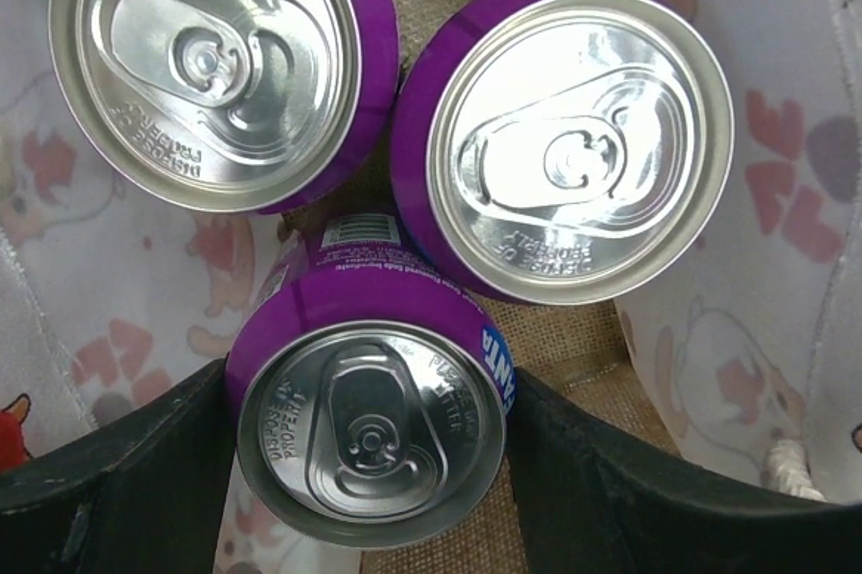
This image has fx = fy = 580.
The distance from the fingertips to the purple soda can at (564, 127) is 0.076 metres.
